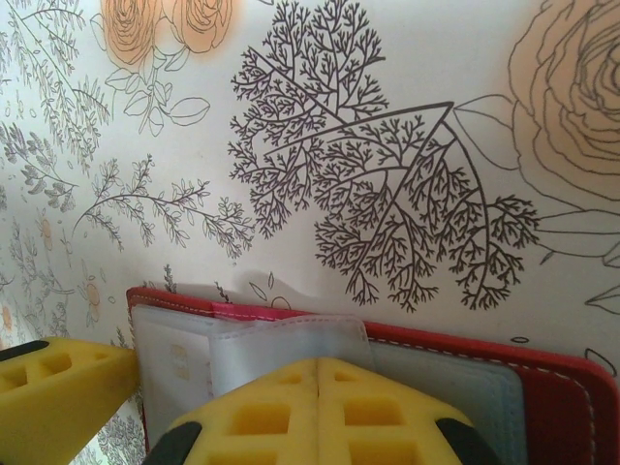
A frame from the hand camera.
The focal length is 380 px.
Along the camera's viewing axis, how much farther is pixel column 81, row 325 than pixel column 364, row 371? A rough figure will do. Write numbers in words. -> five inches
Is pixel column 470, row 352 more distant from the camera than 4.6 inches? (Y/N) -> N
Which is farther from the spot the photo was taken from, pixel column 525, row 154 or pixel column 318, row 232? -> pixel column 318, row 232
